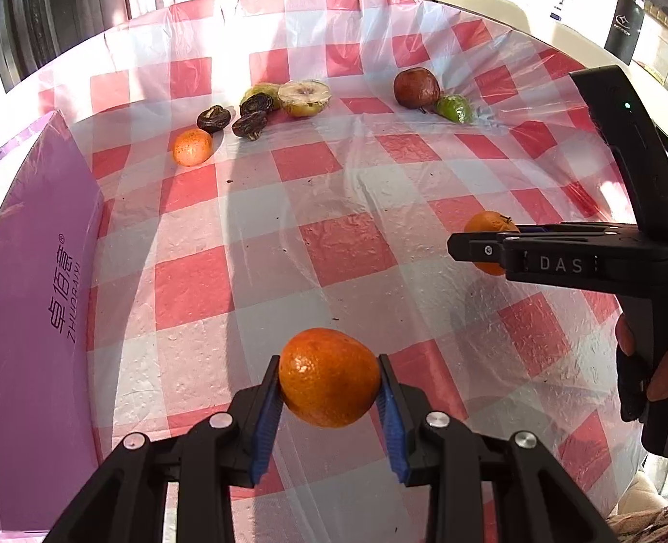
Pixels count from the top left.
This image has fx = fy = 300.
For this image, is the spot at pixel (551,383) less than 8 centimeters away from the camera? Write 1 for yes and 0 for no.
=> 0
